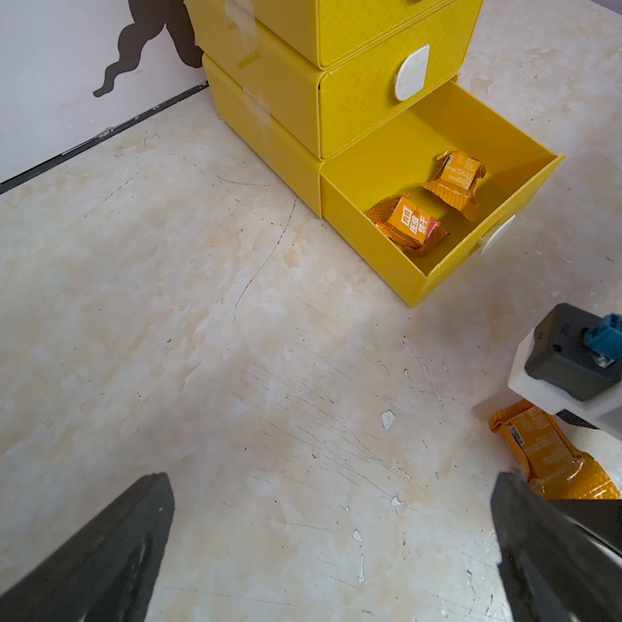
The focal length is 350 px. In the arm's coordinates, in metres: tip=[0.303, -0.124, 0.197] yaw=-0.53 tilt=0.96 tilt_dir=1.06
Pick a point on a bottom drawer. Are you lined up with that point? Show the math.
Bottom drawer: at (360, 232)
Where the gripper would land, going straight down: (330, 496)
Error right in the image ≈ 0.030 m
Error up in the image ≈ 0.196 m
Image right, in the arm's axes = (cos(yaw), sin(yaw)) = (cos(-0.53), sin(-0.53)) = (0.863, -0.506)
Image up, in the arm's axes = (-sin(yaw), cos(yaw)) = (0.506, 0.863)
Move = error right × image right + error up × image up = 0.030 × (0.863, -0.506) + 0.196 × (0.506, 0.863) = (0.125, 0.154) m
New position = tip + move = (0.303, -0.124) + (0.125, 0.154) = (0.428, 0.030) m
Length of the move = √(0.125² + 0.154²) = 0.198 m
Lined up (within 0.02 m)? 0.198 ≥ 0.02, so no
